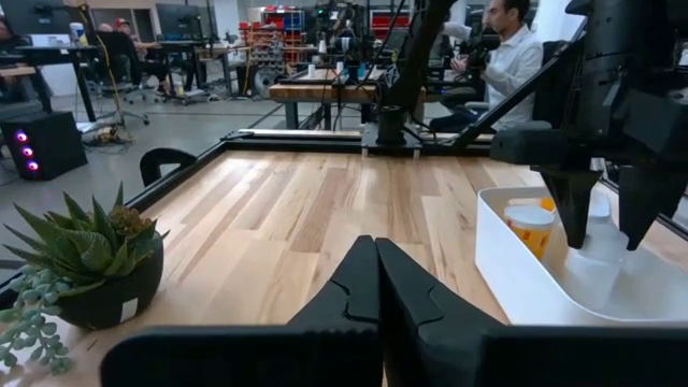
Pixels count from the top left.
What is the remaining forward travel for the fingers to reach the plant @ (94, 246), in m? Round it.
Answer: about 0.13 m
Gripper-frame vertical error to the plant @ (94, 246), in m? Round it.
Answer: down by 0.07 m
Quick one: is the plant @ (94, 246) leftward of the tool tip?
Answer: yep
